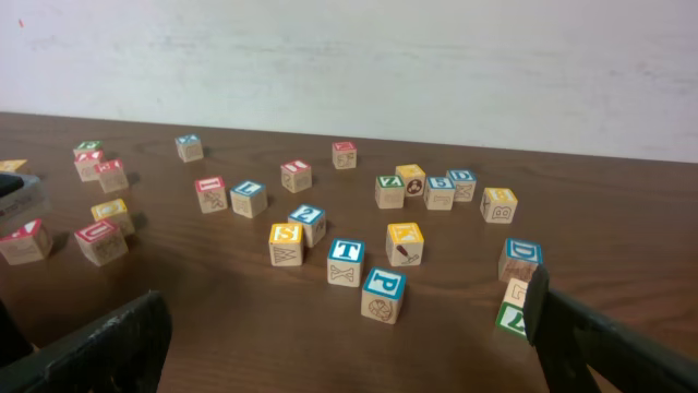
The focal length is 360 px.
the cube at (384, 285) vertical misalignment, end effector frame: down: 11.3 centimetres
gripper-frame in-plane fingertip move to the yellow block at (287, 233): left: 5.8 centimetres, then down: 10.5 centimetres
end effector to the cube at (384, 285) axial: 15.7 centimetres
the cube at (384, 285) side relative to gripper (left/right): right
